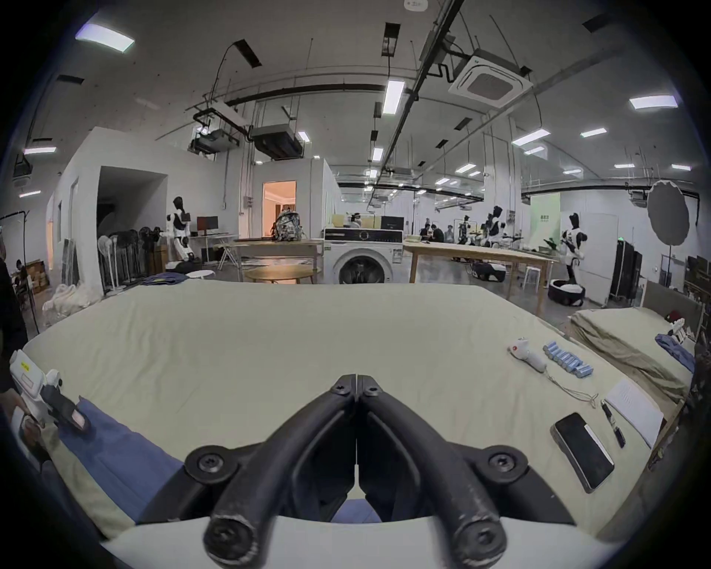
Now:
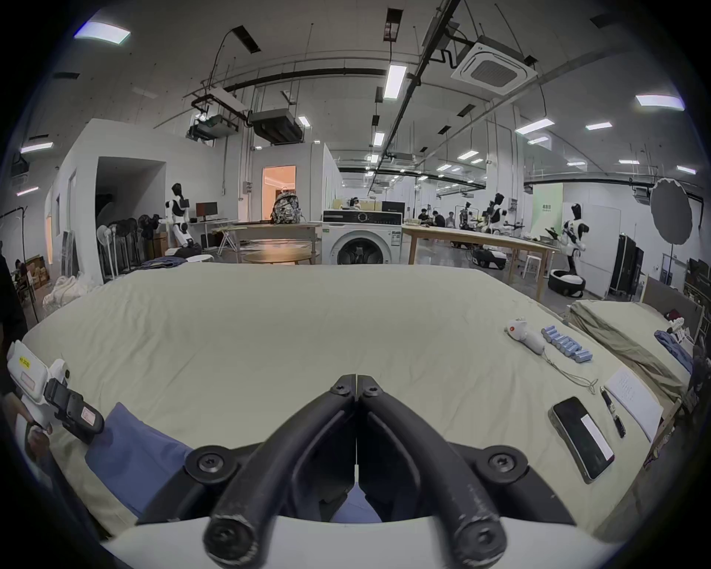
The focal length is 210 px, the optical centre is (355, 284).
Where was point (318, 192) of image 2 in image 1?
[318, 207]
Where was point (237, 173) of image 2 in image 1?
[238, 188]
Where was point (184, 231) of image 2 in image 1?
[185, 245]
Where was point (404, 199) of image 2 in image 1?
[403, 214]
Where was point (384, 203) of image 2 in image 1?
[384, 218]
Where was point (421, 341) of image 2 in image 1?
[428, 365]
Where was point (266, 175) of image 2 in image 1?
[267, 190]
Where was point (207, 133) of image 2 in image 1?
[209, 147]
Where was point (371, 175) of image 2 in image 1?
[370, 189]
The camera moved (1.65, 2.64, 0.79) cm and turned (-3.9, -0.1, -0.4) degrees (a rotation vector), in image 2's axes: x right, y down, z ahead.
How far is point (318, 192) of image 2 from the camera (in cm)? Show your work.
Same point in image 1: (318, 207)
Lens distortion: too large to triangulate
Depth by eye ≈ 599.6 cm
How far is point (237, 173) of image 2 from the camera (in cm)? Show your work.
Same point in image 1: (238, 188)
Lens distortion: too large to triangulate
Depth by eye ≈ 497.7 cm
